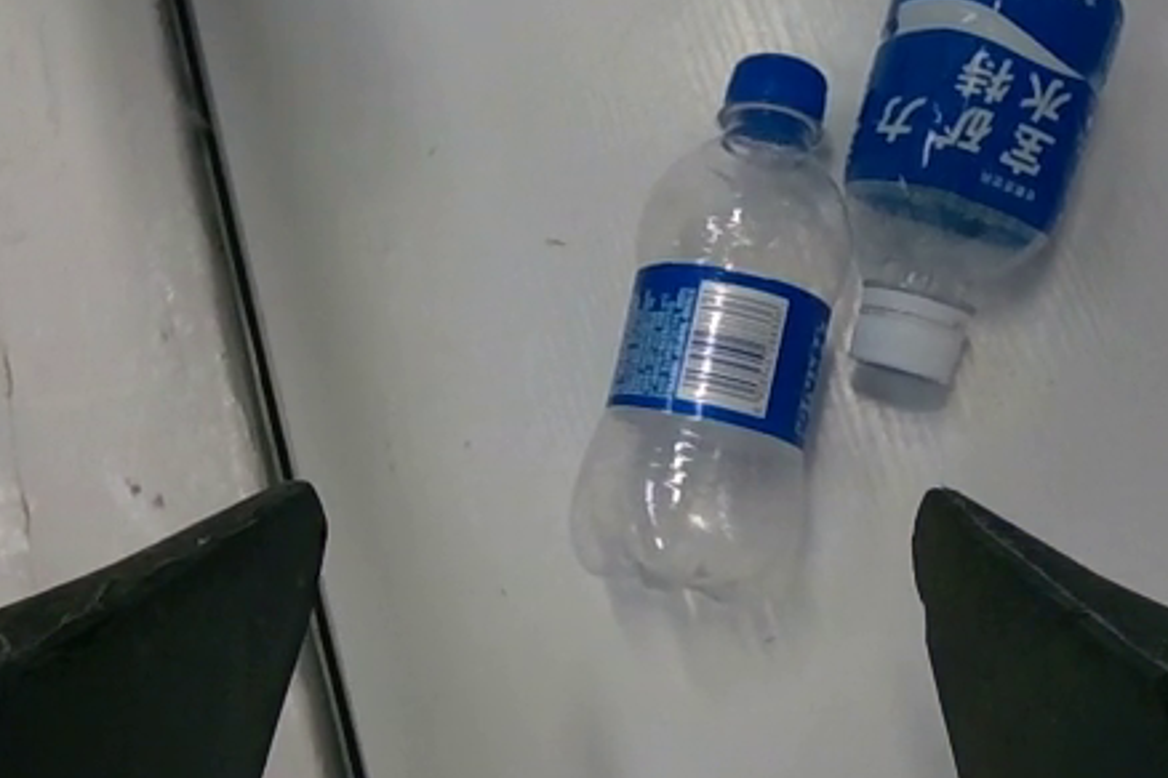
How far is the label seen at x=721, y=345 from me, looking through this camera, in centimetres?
27.4 cm.
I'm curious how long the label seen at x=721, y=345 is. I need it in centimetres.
5.5 cm.
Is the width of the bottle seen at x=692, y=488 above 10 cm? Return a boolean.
False
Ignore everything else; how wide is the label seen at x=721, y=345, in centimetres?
3.8 cm.
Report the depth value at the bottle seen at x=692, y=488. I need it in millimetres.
270 mm.
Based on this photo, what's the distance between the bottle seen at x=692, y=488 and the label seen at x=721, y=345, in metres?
0.038 m.
